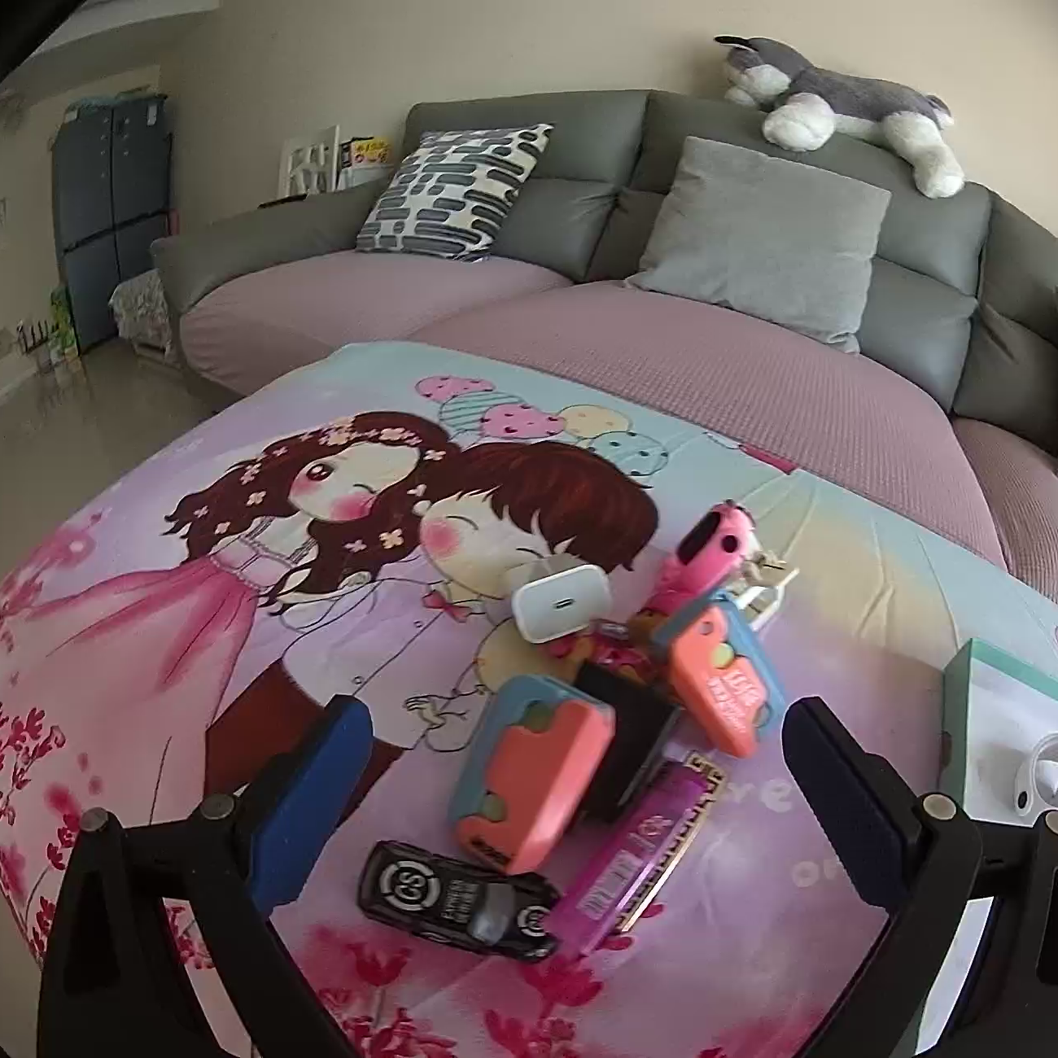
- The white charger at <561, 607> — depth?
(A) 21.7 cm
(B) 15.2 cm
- A
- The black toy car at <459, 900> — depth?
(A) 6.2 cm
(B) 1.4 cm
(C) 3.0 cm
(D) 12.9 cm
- D
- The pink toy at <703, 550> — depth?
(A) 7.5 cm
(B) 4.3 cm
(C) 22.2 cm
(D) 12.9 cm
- C
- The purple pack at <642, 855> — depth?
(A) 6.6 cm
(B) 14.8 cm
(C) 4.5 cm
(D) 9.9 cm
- B
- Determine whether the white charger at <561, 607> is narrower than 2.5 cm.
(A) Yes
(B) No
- B
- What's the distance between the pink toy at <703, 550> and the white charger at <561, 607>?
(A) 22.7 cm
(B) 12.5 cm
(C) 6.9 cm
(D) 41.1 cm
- C
